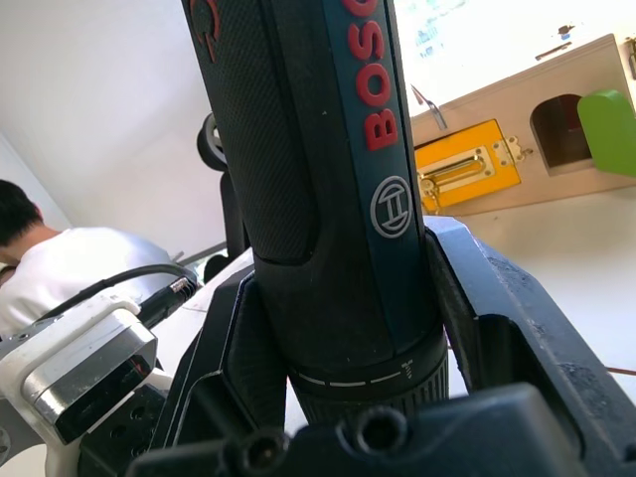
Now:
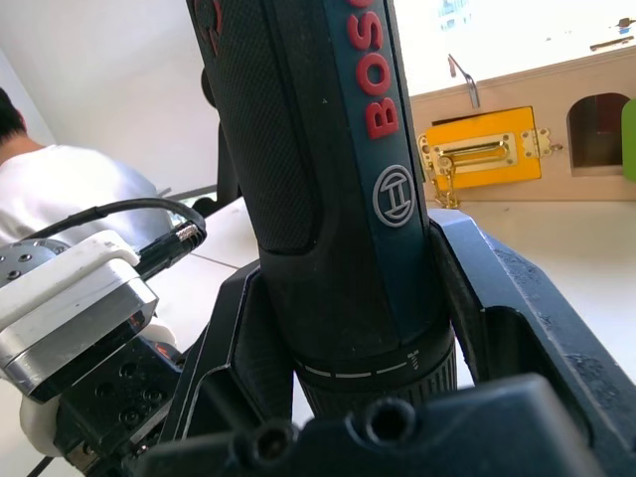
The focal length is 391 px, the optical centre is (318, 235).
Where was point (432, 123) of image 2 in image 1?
hidden
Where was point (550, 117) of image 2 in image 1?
[515, 126]
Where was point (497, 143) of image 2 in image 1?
[472, 158]
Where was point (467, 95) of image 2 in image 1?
[433, 120]
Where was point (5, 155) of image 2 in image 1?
[25, 246]
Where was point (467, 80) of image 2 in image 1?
[430, 107]
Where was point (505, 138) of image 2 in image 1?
[478, 152]
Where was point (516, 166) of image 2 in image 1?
[494, 176]
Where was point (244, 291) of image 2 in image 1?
on the gripper
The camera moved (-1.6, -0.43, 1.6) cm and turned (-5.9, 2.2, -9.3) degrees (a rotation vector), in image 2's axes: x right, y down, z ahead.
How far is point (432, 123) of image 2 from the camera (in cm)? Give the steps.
In image 1: hidden, so can't triangulate
Depth by eye ≈ 34.8 cm
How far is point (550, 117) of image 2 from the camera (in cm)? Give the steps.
In image 1: (515, 126)
Lens distortion: small
With the camera's turn undone = (515, 126) rotated by (5.9, -2.2, 9.3) degrees = (520, 117)
Parallax in x = 520 - 550 = -30 px
Pixels from centre = 520 - 318 = 202 px
Depth = (focal length × move right - pixels from centre × move ahead) / parallax = (391 × (-1.6) - 202 × 1.6) / (-30) = (-625.6 - 323.2) / (-30) = -948.8 / (-30) = 31.6 cm
